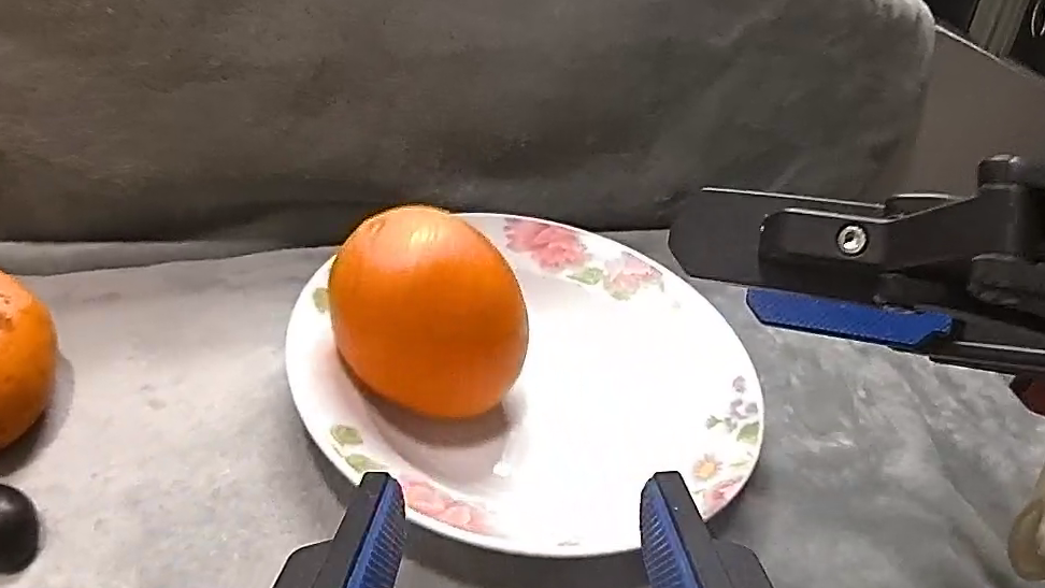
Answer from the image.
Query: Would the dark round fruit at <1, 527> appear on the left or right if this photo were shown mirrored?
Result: right
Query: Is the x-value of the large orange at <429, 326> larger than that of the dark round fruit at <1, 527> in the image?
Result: yes
